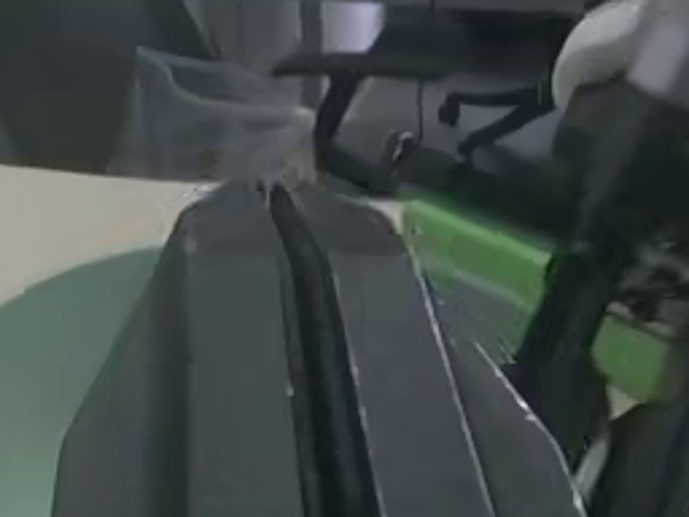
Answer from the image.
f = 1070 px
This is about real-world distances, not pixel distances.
| dist the spot at (162, 187) to the spot at (6, 6) | 28.7cm |
| depth to the spot at (162, 187) | 84.3cm |
| the spot at (396, 367) camera distance | 6.9cm |
| the spot at (289, 362) depth value | 6.9cm |
| camera depth of the spot at (6, 6) | 97.3cm |
| distance from camera to the spot at (569, 235) | 20.3cm |
| shallower of the spot at (649, 84) and the spot at (230, 273) | the spot at (230, 273) |
